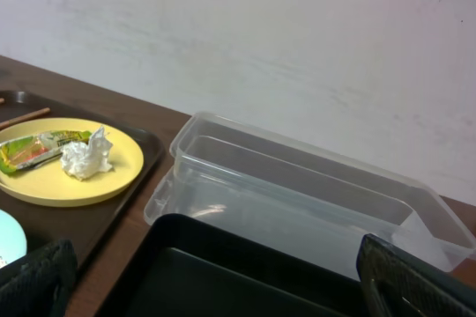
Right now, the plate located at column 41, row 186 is 11.8 inches from the gripper tips.
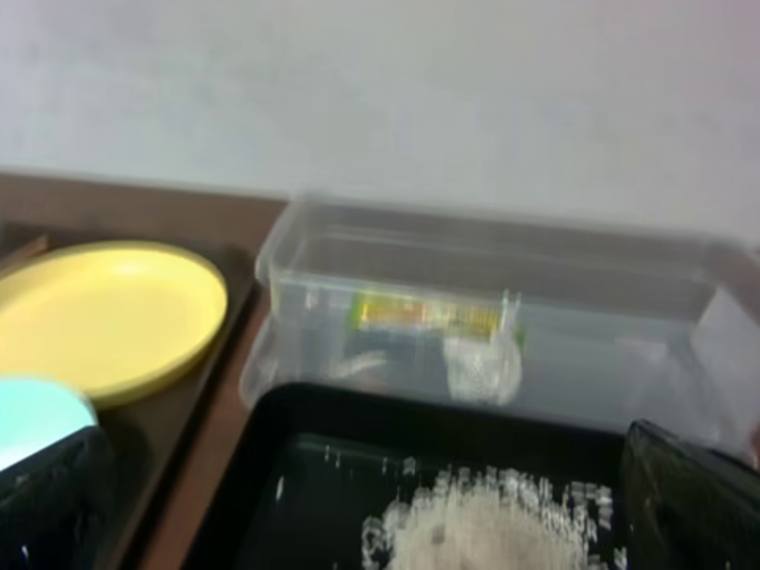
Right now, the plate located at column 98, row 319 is 13.8 inches from the gripper tips.
